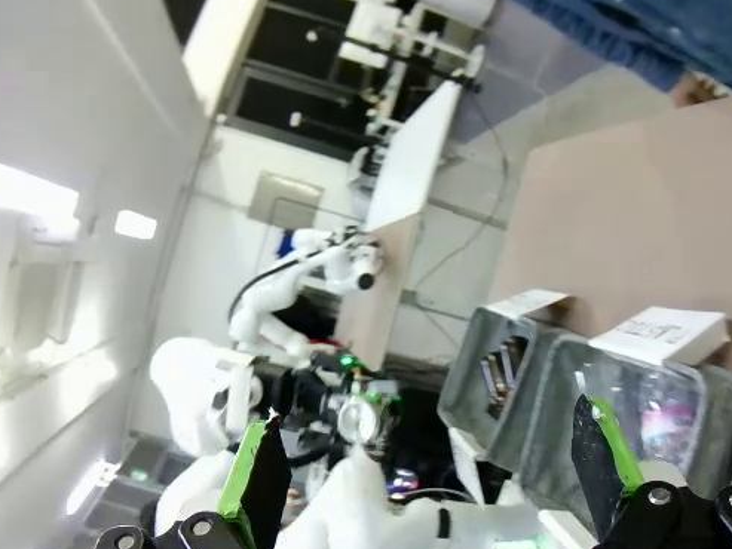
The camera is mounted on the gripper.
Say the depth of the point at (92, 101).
It's roughly 282.1 centimeters from the lens.
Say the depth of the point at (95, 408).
It's roughly 422.7 centimeters from the lens.
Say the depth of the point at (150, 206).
It's roughly 465.5 centimeters from the lens.
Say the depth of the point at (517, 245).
It's roughly 107.9 centimeters from the lens.
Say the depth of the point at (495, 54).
It's roughly 451.3 centimeters from the lens.
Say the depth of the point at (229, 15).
It's roughly 545.8 centimeters from the lens.
